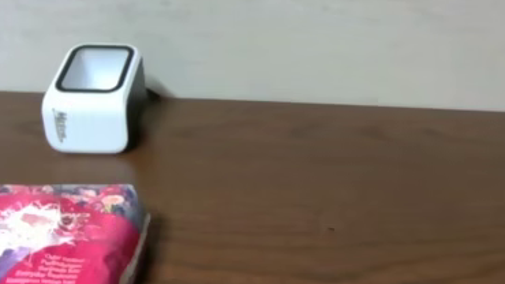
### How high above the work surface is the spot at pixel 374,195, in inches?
0.0 inches

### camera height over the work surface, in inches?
9.5 inches

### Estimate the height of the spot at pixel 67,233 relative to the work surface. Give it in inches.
2.4 inches

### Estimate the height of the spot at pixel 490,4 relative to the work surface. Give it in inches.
5.5 inches

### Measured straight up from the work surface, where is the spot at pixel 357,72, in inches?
1.9 inches

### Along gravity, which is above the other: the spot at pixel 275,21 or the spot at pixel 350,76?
the spot at pixel 275,21

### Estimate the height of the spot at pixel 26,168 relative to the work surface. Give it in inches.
0.0 inches

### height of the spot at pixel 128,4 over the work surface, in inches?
4.9 inches

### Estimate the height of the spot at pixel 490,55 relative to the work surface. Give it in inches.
3.0 inches

